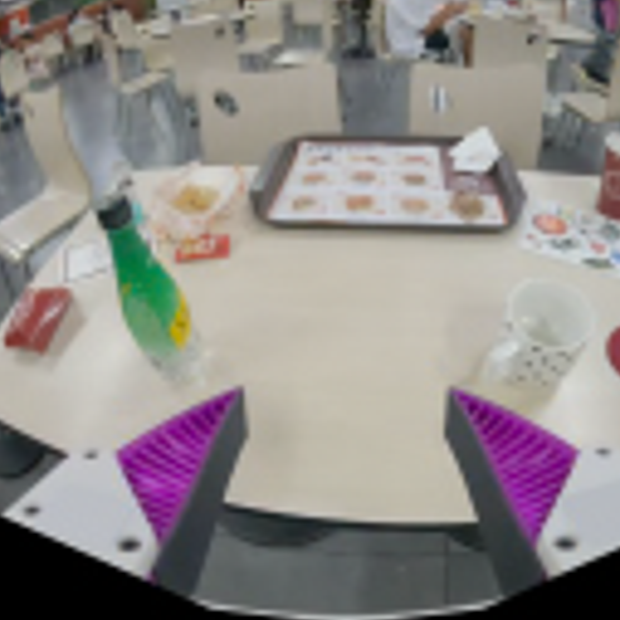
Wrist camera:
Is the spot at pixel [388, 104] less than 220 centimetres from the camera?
no
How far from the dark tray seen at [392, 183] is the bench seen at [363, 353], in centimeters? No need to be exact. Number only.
34
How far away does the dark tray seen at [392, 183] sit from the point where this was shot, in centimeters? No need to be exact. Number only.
66
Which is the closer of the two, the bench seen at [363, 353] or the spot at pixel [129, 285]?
spot at pixel [129, 285]
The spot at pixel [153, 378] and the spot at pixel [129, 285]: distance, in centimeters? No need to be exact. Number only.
15
